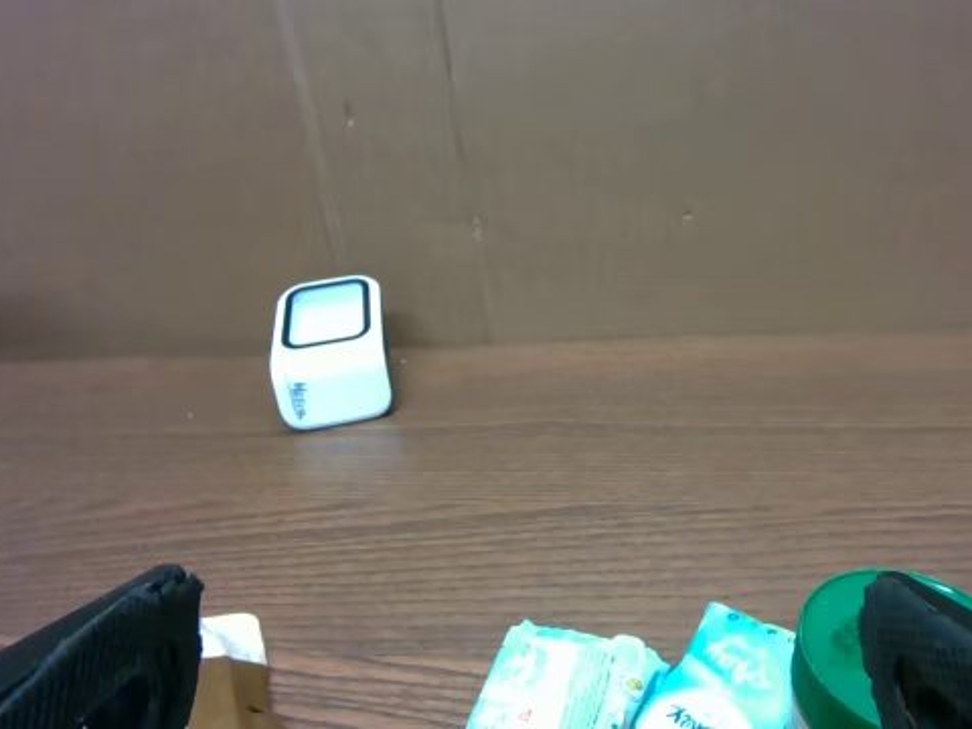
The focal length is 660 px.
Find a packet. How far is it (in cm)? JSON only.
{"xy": [568, 681], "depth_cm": 26.7}
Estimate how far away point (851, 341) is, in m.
0.575
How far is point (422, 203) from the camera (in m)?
0.611
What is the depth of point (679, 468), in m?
0.431
